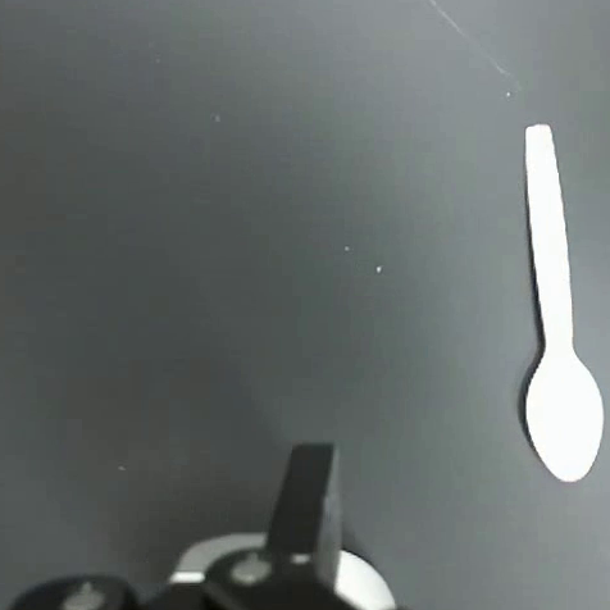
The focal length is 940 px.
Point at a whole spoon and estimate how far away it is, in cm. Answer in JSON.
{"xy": [554, 317], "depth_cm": 39.0}
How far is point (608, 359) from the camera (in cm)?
40.0
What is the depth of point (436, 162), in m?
0.378
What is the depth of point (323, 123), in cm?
37.2
